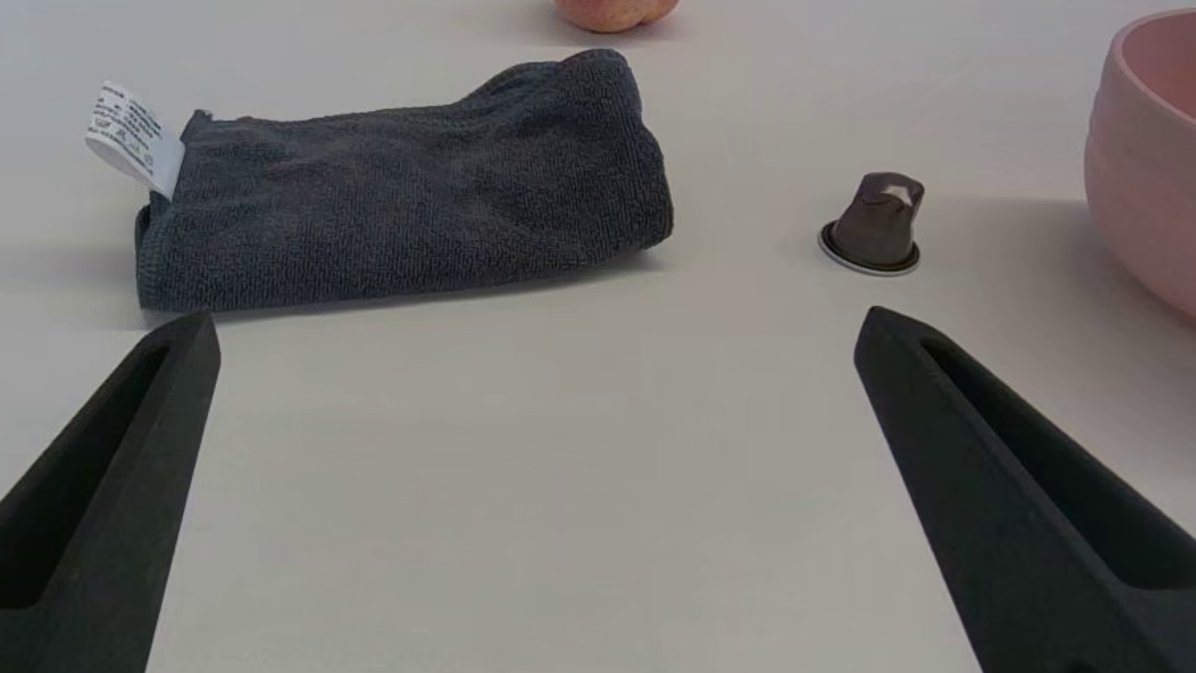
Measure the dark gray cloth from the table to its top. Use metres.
0.047 meters
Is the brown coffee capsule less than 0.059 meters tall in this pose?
yes
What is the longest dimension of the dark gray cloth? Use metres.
0.180 meters
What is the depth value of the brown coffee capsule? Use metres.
0.306 meters
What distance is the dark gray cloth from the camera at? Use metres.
0.303 meters
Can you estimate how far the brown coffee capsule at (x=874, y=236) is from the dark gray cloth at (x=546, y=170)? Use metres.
0.121 meters
